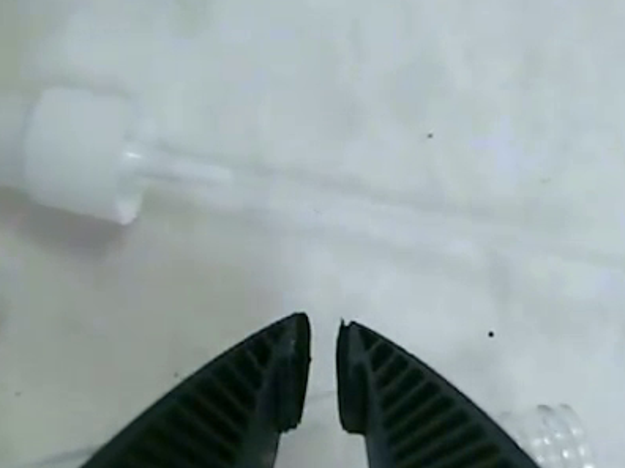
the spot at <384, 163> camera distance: 156 mm
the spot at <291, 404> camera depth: 125 mm
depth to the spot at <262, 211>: 156 mm
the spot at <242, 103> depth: 155 mm
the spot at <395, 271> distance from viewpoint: 155 mm
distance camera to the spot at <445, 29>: 155 mm
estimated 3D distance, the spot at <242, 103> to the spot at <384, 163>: 33 mm
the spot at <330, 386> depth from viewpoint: 155 mm
